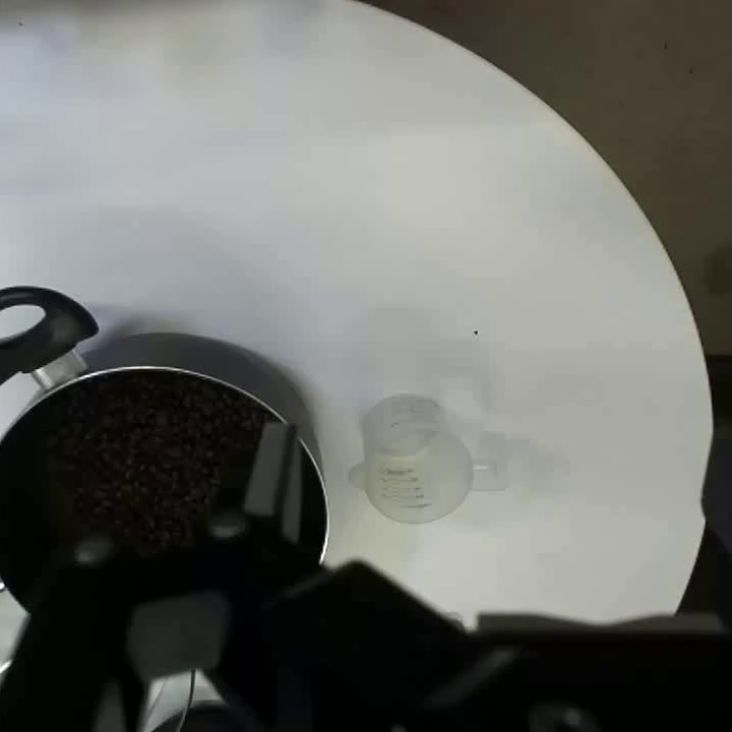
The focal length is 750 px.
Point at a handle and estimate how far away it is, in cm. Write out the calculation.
Location: (8, 357)
Edges: (6, 289), (44, 365)
Span in the image = √((44 − 6)² + (365 − 289)²) = 85 px
Physical span ≈ 5.2 cm
Depth = focal length × physical span / span in the image = 750 × 5.2 / 85 = 45.9 cm
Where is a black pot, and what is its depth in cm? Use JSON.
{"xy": [26, 522], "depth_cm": 58.0}
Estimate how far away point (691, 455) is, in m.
0.68
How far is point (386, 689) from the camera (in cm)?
8.1
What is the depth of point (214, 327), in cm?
59.4
